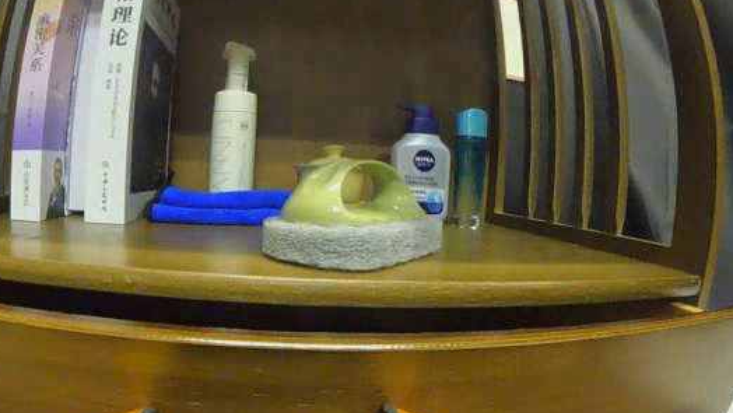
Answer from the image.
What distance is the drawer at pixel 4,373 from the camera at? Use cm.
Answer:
Depth: 12.2 centimetres.
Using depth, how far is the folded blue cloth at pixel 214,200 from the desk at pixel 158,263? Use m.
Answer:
Around 0.170 metres, point to point.
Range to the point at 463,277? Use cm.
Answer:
Looks like 22.4 centimetres.
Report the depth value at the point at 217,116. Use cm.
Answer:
Its depth is about 42.4 centimetres.
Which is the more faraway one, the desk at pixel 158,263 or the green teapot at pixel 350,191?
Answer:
The farther one is the green teapot.
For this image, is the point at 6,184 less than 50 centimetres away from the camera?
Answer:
yes
